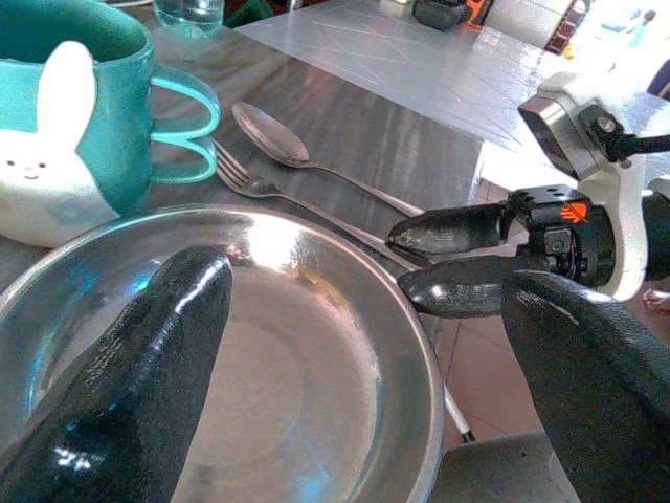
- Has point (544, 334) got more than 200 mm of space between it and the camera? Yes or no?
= No.
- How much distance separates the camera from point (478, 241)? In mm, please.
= 249
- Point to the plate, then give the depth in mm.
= (347, 347), 203 mm
